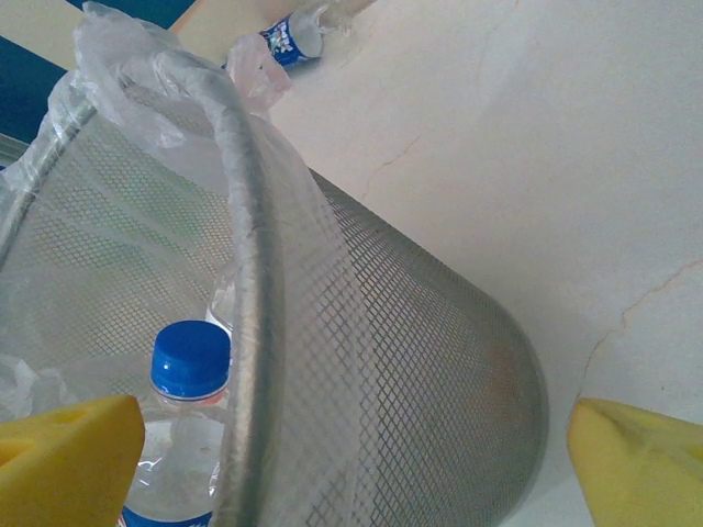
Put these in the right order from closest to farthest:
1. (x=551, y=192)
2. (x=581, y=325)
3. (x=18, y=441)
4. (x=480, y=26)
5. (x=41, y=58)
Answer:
(x=18, y=441) < (x=581, y=325) < (x=551, y=192) < (x=480, y=26) < (x=41, y=58)

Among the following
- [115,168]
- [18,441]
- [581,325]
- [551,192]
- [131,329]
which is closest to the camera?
[18,441]

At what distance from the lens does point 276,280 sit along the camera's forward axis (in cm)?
8.7

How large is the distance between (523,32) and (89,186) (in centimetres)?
37.0

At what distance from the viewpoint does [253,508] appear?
0.239 feet

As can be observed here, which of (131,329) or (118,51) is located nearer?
(118,51)

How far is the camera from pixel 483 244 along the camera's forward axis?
0.356 metres

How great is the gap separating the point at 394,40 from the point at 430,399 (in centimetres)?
44.9

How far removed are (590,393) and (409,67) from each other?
0.356 meters

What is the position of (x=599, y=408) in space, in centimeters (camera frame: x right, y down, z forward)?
(4.9, 2.9, 8.4)

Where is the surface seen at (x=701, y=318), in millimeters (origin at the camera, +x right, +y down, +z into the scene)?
(211, 33, 256)

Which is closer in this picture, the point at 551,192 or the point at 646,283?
the point at 646,283

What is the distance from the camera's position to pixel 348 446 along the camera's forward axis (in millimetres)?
103

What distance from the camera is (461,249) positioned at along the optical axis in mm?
367

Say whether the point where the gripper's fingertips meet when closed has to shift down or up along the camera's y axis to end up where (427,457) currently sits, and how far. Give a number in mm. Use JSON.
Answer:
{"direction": "down", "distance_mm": 31}

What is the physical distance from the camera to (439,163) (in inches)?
15.86

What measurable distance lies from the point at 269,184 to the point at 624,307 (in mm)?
277

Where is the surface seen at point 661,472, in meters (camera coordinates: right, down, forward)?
(0.049, 0.033, 0.068)

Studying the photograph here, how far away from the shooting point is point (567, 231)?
31.7cm

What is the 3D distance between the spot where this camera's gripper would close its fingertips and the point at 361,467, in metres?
0.023

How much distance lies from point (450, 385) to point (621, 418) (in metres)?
0.094

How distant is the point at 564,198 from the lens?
324 mm

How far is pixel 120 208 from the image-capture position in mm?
244

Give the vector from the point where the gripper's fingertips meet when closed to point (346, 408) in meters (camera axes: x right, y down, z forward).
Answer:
(-0.002, 0.001, 0.009)

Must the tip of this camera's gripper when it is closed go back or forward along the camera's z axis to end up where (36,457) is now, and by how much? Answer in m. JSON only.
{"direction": "back", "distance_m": 0.029}

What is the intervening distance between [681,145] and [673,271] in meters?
0.086

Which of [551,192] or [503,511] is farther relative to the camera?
[551,192]
